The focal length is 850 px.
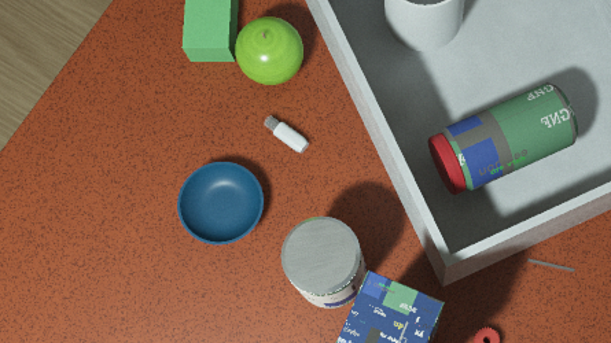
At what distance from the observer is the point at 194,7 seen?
0.960 metres

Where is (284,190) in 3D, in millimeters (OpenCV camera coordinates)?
(-21, 20, 928)

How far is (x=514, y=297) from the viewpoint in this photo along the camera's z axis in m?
0.864

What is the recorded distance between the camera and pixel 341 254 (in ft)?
2.587

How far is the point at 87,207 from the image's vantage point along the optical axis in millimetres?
949

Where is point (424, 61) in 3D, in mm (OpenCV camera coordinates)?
(133, -123, 948)

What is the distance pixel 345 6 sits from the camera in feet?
3.209

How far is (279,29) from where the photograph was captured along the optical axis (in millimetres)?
913

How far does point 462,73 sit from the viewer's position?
93.9 cm

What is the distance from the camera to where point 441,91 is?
935mm

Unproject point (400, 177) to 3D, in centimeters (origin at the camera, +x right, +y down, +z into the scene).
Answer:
(9.1, 0.6, 81.7)

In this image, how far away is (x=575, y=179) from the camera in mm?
889
